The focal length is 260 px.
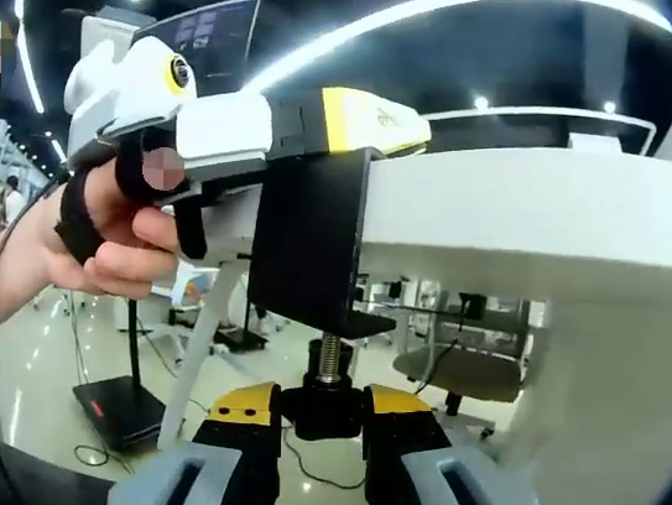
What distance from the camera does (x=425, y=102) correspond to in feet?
9.221

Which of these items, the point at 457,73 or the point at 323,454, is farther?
the point at 457,73

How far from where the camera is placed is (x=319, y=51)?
1.877 meters

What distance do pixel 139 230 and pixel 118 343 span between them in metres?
1.852

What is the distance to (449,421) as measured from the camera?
880 mm

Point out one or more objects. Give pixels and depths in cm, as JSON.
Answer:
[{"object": "black clamp fixture", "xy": [306, 240], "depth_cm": 7.9}, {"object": "white desk", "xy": [514, 228], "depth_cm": 4.5}, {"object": "slanted desk leg", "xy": [198, 358], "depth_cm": 63.2}, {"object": "black screw knob", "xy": [322, 407], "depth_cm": 9.0}]

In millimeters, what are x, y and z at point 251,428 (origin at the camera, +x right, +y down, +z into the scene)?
(-27, 56, 67)

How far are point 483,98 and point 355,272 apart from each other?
348.9 cm

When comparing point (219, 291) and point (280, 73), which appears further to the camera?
point (280, 73)

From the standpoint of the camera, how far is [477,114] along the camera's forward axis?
8.121ft

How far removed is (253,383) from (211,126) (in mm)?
1591

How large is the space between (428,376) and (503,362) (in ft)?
1.858

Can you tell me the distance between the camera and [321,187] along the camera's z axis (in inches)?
3.09

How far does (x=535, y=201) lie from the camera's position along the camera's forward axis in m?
0.041

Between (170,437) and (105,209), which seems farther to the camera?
(170,437)

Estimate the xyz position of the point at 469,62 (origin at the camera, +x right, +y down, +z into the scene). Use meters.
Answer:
(1.435, -2.028, 1.968)

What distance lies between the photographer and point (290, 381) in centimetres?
147.8

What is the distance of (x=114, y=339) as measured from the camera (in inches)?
48.16
